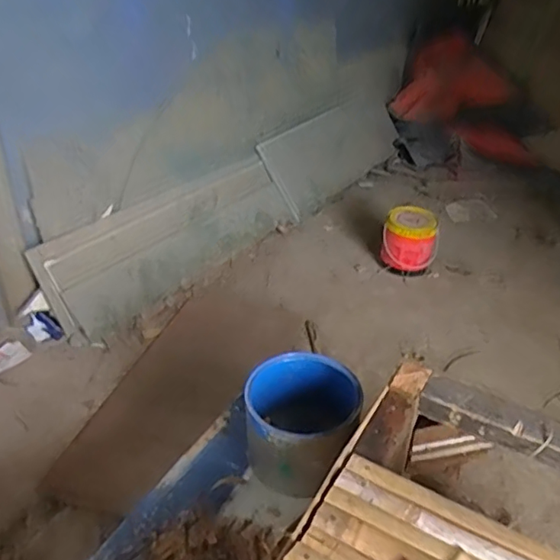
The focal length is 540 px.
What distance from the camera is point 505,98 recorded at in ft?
8.21

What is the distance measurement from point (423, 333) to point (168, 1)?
3.500 feet

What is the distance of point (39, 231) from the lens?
1239 mm

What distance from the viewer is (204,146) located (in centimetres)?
163.1

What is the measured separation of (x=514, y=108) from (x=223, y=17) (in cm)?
152.9

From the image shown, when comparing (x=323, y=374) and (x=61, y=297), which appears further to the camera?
(x=61, y=297)

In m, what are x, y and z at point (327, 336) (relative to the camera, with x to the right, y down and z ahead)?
(0.118, 0.141, 1.341)

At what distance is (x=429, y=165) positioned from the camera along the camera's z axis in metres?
2.22

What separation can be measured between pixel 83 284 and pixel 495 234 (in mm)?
1282

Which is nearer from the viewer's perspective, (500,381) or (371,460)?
(371,460)

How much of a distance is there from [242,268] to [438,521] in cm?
113.3

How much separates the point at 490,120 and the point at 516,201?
650mm

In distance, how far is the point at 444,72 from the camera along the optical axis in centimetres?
245.4

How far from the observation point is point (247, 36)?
1.71 m

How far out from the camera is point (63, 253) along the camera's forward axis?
1.26 meters

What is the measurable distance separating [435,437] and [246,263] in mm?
1006

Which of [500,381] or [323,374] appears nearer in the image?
[323,374]

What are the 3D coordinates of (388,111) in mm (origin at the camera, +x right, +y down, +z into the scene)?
(467, -722, 2327)

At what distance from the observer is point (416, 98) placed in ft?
7.90

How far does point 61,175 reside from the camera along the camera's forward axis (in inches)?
50.64

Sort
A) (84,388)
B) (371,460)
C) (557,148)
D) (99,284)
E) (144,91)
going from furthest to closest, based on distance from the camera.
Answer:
(557,148) → (144,91) → (99,284) → (84,388) → (371,460)

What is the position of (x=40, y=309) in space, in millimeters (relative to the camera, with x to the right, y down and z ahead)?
(-566, 69, 1279)

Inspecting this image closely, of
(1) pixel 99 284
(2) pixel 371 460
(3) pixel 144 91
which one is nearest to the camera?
(2) pixel 371 460
